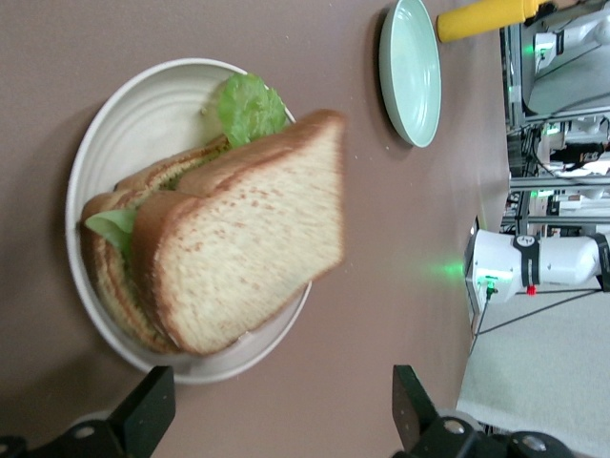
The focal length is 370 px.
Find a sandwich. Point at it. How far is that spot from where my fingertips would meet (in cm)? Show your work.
Where the fingertips would meet: at (284, 372), depth ≈ 16.4 cm
Sandwich: at (230, 223), depth ≈ 19.1 cm
Forward = object depth - fingertip depth = 19.1 - 16.4 = 2.7 cm
Right of the fingertips ≈ -3.0 cm
Down from the fingertips ≈ -6.7 cm
Distance = √(forward² + right² + down²) = √(2.7² + (-3.0)² + (-6.7)²) = 7.8 cm
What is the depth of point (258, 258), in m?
0.216
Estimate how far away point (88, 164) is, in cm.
18.3
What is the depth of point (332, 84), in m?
0.382
